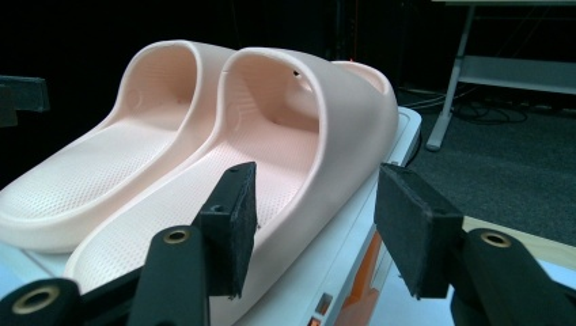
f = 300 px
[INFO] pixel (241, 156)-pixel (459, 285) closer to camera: Pixel (459, 285).
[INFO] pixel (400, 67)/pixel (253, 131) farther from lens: Pixel (400, 67).
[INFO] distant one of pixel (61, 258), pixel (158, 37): Pixel (158, 37).
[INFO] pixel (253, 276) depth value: 13 cm.
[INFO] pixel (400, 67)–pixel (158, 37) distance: 110 cm.
